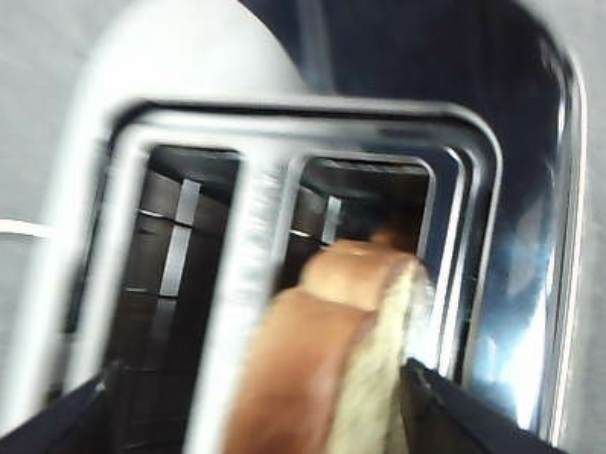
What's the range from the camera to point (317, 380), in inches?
Approximately 4.7 inches
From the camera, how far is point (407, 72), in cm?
Approximately 18.2 centimetres
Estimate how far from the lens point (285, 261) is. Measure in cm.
Approximately 19.2 centimetres
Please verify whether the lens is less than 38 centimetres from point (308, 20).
Yes
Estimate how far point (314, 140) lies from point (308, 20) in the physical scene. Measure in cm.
Approximately 3.6 centimetres
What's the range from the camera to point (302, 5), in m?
Approximately 0.202 metres
